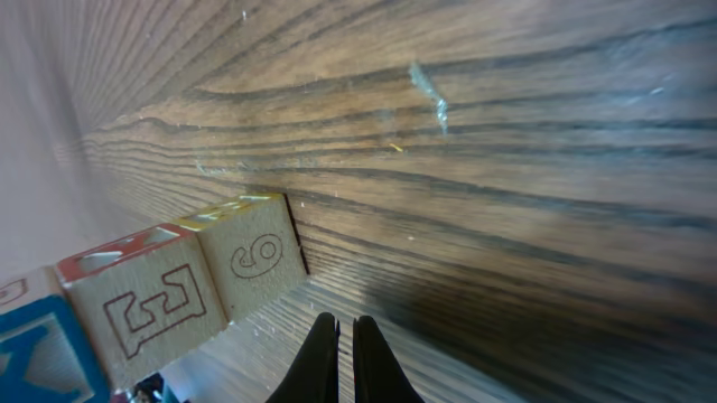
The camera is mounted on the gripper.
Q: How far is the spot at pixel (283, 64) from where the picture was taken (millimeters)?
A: It's roughly 97 millimeters from the lens.
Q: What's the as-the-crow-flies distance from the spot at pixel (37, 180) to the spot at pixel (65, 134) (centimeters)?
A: Close to 29.0 centimeters.
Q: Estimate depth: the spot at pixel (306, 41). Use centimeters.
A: Approximately 8.7 centimeters.
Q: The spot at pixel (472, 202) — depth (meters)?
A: It's about 0.070 meters away.
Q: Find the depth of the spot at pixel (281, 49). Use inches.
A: The spot at pixel (281, 49) sits about 3.7 inches away.
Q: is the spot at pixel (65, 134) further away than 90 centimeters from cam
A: Nope
